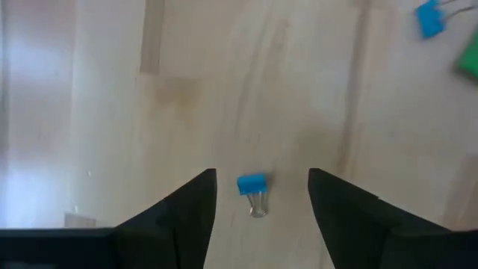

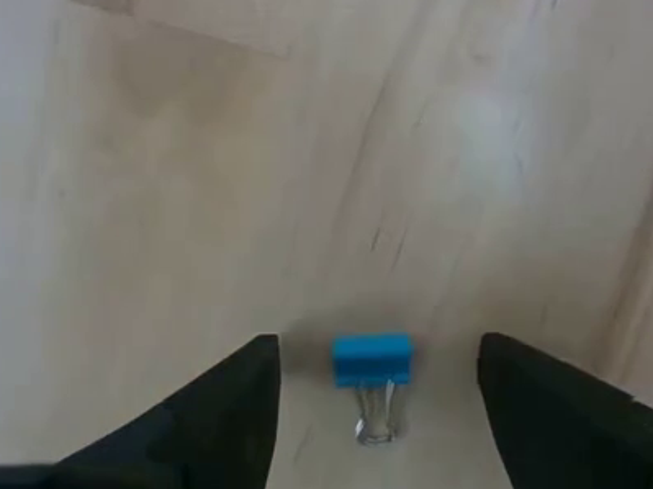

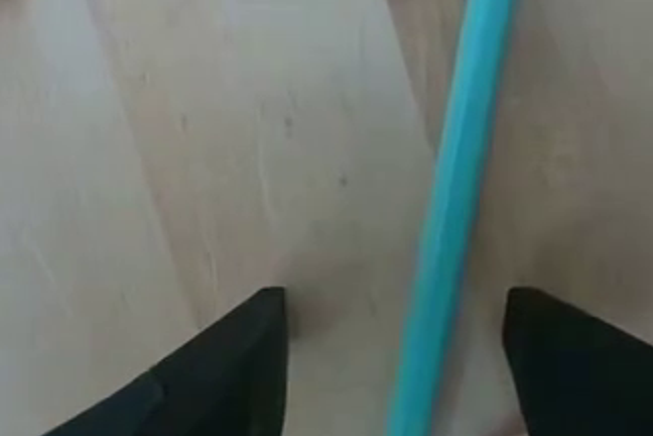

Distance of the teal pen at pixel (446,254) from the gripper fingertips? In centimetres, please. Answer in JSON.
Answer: {"estimate_cm": 1.9}
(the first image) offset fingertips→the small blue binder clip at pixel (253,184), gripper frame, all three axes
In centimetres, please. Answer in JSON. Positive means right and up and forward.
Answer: {"right_cm": -0.4, "up_cm": -1.3, "forward_cm": 1.5}
